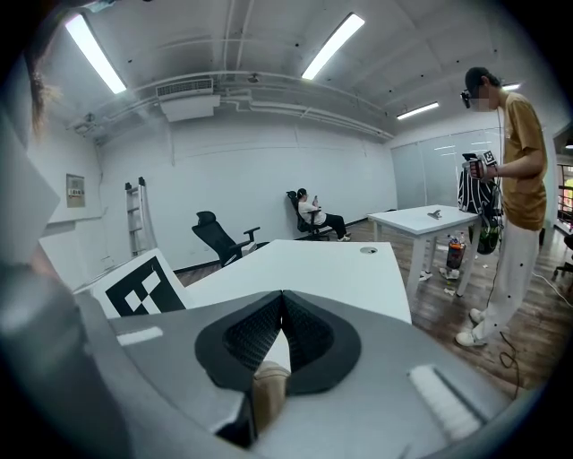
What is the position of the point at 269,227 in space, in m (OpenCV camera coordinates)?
(-0.258, 0.046, 2.665)

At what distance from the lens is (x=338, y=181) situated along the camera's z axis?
10.465ft

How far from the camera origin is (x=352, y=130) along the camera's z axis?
3305 millimetres

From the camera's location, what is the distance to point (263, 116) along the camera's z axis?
238.0cm

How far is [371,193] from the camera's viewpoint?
144.94 inches

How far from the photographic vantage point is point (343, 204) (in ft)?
10.821

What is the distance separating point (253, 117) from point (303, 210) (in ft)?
7.041

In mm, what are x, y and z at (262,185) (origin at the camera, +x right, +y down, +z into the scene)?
(-389, -766, 2538)

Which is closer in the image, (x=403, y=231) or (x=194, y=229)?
(x=403, y=231)

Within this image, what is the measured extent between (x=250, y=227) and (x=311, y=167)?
1869 mm

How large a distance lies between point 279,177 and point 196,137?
1772 mm

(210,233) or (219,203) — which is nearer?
(210,233)

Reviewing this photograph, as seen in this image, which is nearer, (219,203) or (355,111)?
(219,203)

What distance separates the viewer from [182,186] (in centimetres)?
201.2

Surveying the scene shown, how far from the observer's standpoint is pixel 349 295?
27.4 cm

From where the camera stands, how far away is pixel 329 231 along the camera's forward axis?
305.0cm

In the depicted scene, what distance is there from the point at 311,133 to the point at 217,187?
2452mm
